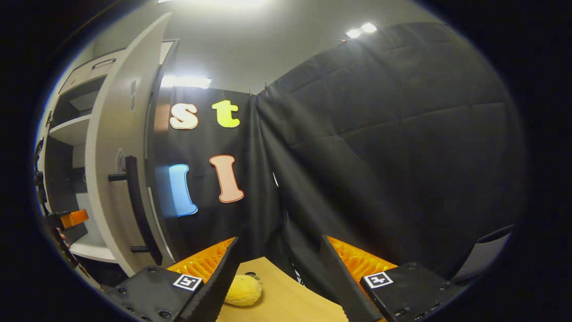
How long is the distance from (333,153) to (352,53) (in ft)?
2.199

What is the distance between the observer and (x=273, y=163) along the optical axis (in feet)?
3.540

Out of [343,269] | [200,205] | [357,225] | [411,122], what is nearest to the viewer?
[343,269]

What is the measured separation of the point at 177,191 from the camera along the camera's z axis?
0.682 metres

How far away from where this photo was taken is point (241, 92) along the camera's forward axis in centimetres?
131.2

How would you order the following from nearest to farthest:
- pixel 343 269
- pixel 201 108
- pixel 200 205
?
pixel 343 269, pixel 200 205, pixel 201 108

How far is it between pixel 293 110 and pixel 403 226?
36.12 inches

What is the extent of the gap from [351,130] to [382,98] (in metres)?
0.234

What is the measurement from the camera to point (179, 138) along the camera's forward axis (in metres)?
0.793

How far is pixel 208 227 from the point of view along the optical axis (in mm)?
743

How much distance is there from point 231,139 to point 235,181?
330 millimetres

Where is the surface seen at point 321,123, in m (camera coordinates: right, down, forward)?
(0.185, -0.224, 0.835)

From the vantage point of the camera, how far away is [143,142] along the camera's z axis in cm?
26.2

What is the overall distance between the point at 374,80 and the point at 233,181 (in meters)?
0.991

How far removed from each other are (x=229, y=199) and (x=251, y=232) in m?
0.279

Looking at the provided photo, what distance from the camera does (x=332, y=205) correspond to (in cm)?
75.5

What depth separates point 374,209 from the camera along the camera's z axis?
0.590 meters

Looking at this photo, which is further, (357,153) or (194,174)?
(194,174)

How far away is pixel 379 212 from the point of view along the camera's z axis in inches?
22.45

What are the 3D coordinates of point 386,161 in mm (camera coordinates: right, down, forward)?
(408, -5, 583)

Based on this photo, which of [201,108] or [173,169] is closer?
[173,169]

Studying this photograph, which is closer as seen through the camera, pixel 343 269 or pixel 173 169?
pixel 343 269

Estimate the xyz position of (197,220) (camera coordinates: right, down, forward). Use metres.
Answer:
(-0.458, 0.344, 0.716)
